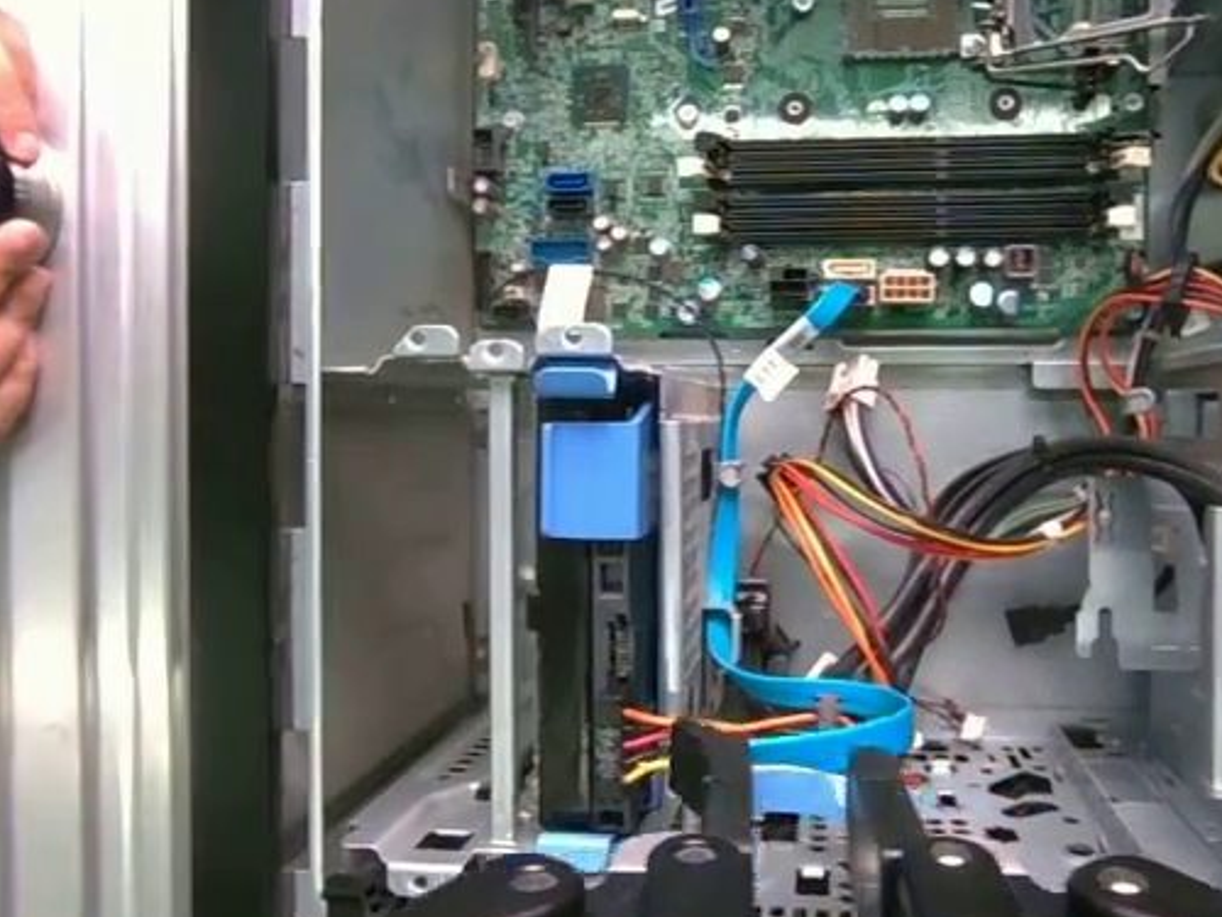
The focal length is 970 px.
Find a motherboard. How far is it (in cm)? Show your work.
Location: (793, 55)
Opposite edges: (477, 77), (1149, 77)
Span in the image = 1149 − 477 = 672 px
True span ≈ 24.1 cm
Depth = focal length × true span / span in the image = 970 × 24.1 / 672 = 34.8 cm
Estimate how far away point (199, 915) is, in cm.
20.6
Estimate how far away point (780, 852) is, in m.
0.245
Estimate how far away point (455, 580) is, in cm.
34.9
